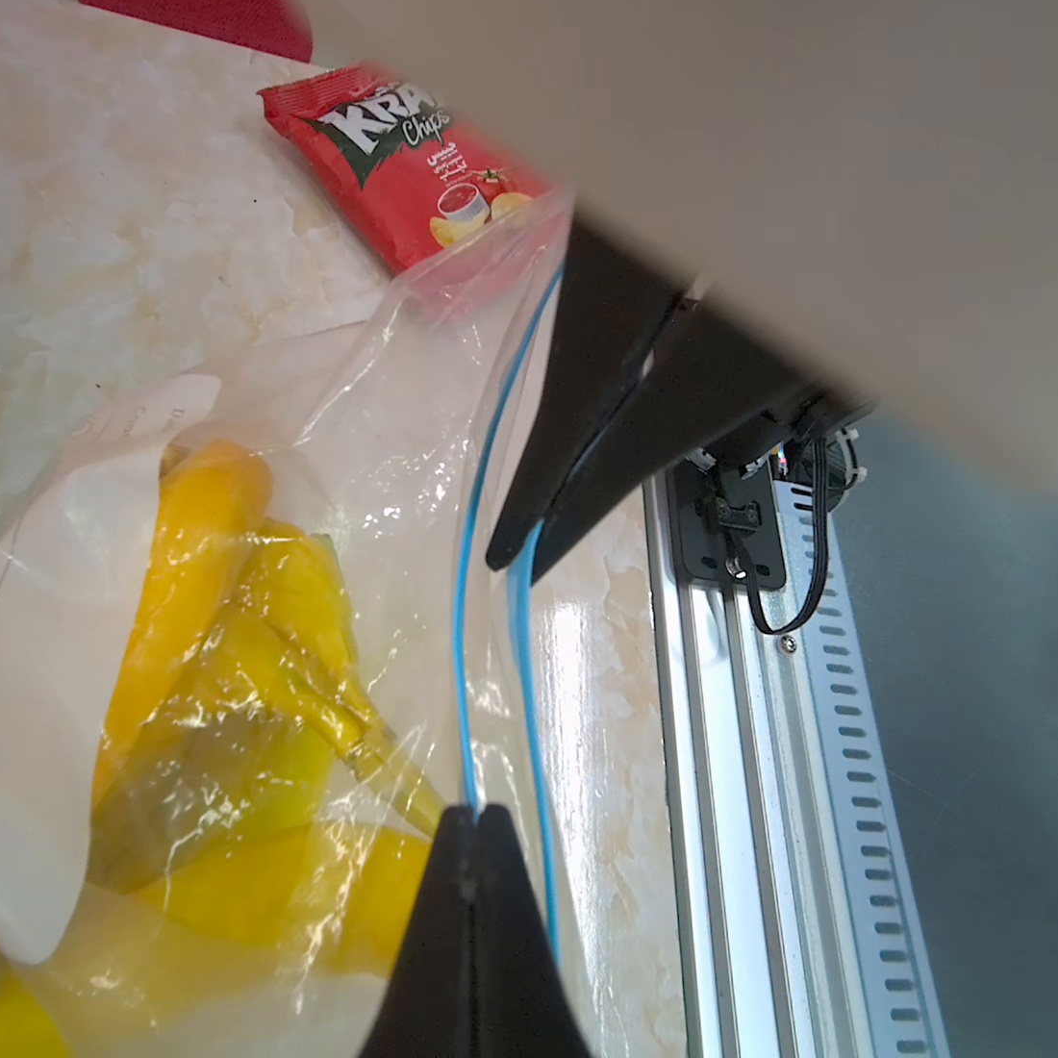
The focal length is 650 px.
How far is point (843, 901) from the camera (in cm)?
33.1
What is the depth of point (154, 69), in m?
0.453
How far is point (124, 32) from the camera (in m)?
0.461
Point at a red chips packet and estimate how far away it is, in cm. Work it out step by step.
Location: (420, 182)
Opposite edges: (333, 71), (472, 231)
Apparent span = √((472 - 333)² + (231 - 71)²) = 212 px
Actual span ≈ 14.9 cm
Distance = focal length × actual span / apparent span = 650 × 14.9 / 212 = 45.7 cm
